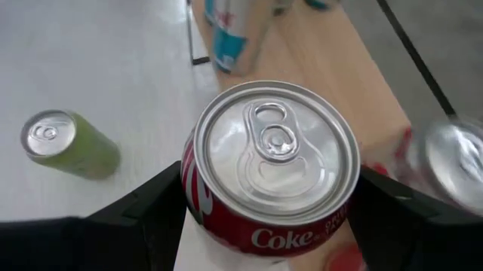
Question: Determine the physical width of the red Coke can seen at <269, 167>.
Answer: Approximately 5.8 centimeters.

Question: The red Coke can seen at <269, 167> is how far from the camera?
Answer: That's 7.9 centimeters.

